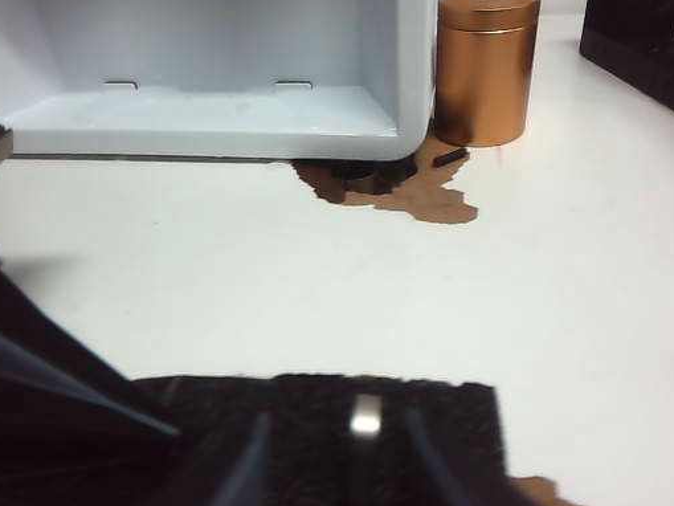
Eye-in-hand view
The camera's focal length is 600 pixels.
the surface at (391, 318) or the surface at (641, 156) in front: surface at (391, 318)
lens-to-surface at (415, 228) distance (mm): 240
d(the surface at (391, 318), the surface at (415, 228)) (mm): 51
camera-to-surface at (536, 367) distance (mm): 182
